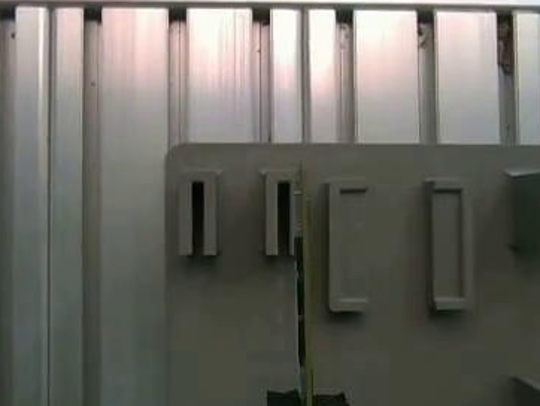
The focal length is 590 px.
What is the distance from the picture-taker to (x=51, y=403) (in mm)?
270

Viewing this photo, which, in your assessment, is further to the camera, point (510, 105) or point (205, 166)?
point (510, 105)

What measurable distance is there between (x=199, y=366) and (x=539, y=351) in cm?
15.8

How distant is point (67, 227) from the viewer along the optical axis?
10.75 inches

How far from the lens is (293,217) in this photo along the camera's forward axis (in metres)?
0.25

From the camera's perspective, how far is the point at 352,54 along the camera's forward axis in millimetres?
283

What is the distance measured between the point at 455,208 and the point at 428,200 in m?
0.01

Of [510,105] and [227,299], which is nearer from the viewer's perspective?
[227,299]

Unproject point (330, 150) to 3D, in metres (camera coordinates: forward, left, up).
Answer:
(0.273, -0.028, 0.024)

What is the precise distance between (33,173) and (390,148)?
0.17 meters

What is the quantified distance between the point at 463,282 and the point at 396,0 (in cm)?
13.7

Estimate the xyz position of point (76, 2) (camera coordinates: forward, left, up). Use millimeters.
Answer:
(276, 91, 95)

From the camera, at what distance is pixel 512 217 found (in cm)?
27.6

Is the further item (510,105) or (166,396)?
(510,105)

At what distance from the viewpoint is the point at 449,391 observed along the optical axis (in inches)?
10.74

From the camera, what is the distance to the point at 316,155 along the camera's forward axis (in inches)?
10.69

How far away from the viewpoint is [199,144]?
270 mm

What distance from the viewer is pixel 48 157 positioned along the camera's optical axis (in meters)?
0.28

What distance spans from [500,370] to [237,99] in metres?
0.18

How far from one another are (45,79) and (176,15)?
0.07 metres

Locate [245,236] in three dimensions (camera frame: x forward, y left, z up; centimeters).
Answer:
(26.9, 1.1, -1.5)
